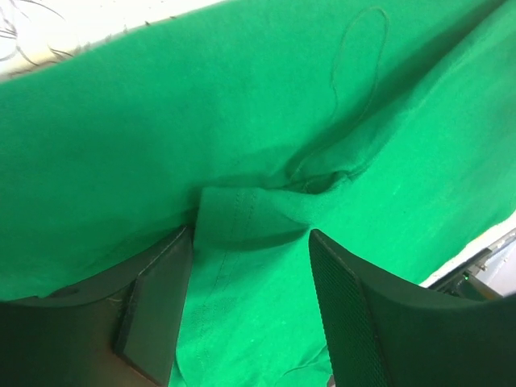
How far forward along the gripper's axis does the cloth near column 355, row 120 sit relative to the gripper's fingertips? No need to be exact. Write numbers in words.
six centimetres
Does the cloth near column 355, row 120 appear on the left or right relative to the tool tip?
right
